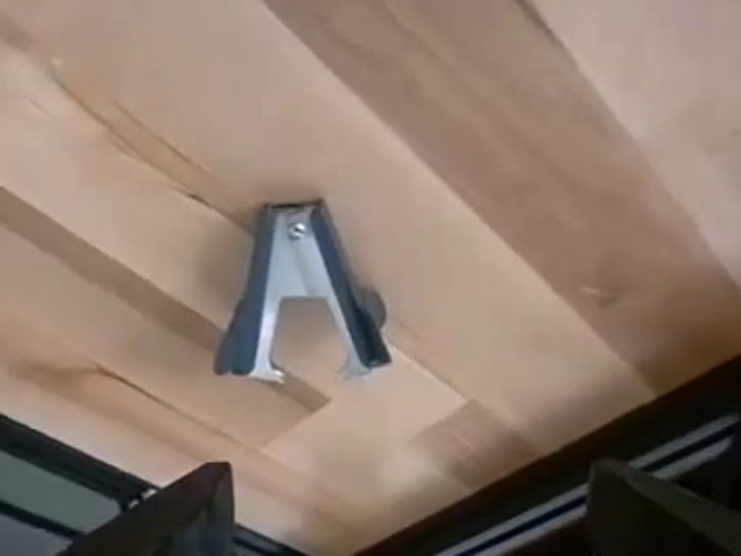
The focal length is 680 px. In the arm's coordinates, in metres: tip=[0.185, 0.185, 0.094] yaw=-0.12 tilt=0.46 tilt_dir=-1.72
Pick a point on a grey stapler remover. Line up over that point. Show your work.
Grey stapler remover: pixel (294, 267)
Where the gripper would land: (402, 142)
Offset right in the picture ≈ -0.032 m
Offset up in the picture ≈ -0.037 m
Picture right, in the arm's axes = (cos(yaw), sin(yaw)) = (cos(-0.12), sin(-0.12)) = (0.993, -0.120)
Picture up, in the arm's axes = (-sin(yaw), cos(yaw)) = (0.120, 0.993)
Move = offset right * picture right + offset up * picture up = -0.032 * (0.993, -0.120) + (-0.037) * (0.120, 0.993) = (-0.036, -0.033) m
Target = tip + move = (0.185, 0.185) + (-0.036, -0.033) = (0.149, 0.152) m
Distance to move = sqrt((-0.036)^2 + (-0.033)^2) = 0.049 m
Lined up before the move (within 0.02 m)? 0.049 >= 0.02, so no
